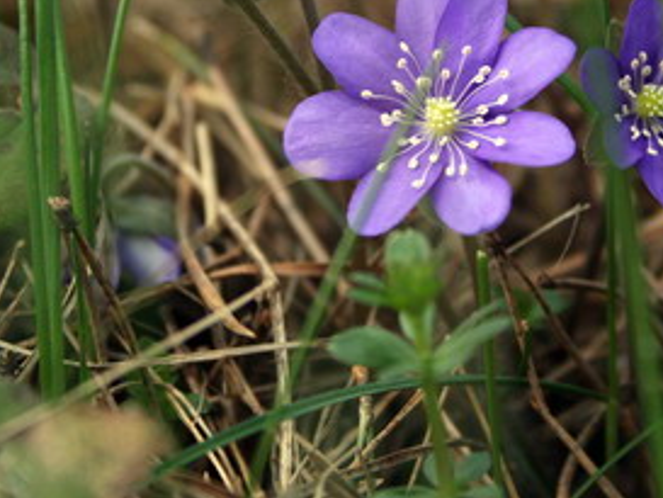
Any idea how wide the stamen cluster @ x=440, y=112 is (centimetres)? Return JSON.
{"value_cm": 1.4}
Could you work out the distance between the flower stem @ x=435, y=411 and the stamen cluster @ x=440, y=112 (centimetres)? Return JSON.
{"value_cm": 3.0}
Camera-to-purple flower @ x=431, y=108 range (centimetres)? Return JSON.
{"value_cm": 17.6}
